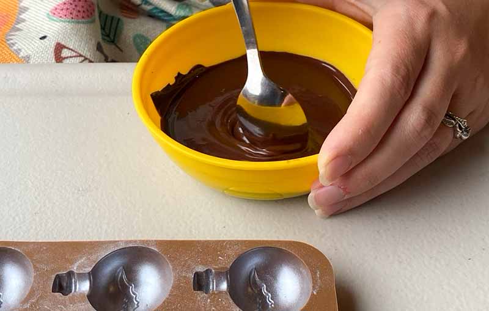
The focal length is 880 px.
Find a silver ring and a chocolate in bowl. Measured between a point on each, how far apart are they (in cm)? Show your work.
Silver ring: pixel (457, 126), depth ≈ 38.6 cm
Chocolate in bowl: pixel (217, 98), depth ≈ 41.4 cm
Difference across the image ≈ 10.7 cm
Depth difference = 41.4 - 38.6 = 2.8 cm
Straight-line distance = sqrt(difference across the image^2 + depth difference^2) = sqrt(10.7^2 + 2.8^2) = 11.1 cm
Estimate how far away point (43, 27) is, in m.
0.49
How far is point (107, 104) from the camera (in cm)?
43.5
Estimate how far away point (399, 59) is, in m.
0.37
